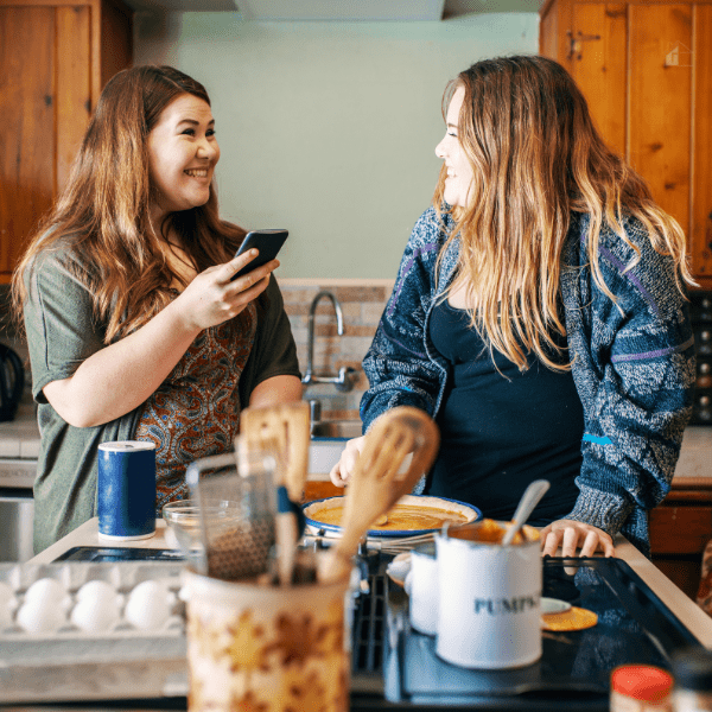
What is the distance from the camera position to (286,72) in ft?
9.20

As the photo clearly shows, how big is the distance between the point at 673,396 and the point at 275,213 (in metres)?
1.99

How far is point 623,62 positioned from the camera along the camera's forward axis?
239 cm

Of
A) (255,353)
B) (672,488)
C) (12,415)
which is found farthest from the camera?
(12,415)

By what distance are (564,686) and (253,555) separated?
0.25m

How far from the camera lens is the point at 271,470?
0.48 metres

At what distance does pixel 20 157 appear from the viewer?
8.26ft

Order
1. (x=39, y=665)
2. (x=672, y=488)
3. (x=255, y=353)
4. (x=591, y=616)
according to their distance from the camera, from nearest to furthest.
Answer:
(x=39, y=665)
(x=591, y=616)
(x=255, y=353)
(x=672, y=488)

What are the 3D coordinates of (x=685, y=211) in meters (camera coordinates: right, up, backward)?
(1.06, 0.47, -2.41)

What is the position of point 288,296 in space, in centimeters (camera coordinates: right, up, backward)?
(-25, 22, -278)

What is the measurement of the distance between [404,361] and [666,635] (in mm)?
794

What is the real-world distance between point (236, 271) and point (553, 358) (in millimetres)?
546

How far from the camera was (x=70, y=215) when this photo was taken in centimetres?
144

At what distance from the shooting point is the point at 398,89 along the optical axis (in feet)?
9.18

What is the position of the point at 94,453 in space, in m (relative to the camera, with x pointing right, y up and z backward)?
(-0.46, -0.17, -1.32)

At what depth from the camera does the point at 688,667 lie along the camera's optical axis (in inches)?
16.0

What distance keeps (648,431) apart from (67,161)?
7.03 ft

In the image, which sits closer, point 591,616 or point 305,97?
point 591,616

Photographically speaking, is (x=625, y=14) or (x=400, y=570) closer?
(x=400, y=570)

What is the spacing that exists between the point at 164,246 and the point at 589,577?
1.02 metres

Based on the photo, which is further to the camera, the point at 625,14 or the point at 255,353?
the point at 625,14

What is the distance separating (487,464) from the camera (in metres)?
1.30

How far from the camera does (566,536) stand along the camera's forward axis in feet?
2.98
